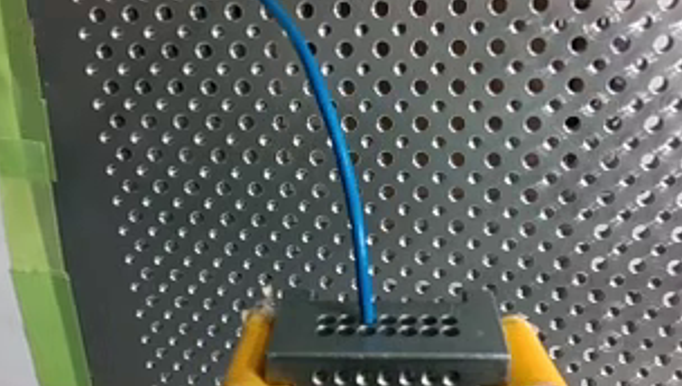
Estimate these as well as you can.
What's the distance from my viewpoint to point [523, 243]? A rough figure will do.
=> 38 cm
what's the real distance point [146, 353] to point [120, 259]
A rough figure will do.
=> 7 cm
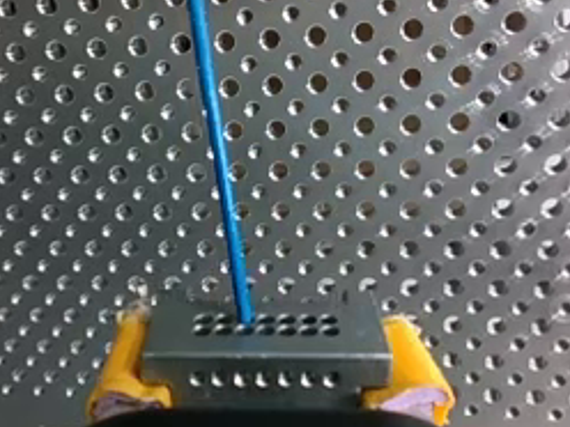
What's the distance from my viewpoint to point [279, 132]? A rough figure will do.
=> 32 cm
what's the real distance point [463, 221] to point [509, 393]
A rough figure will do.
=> 10 cm
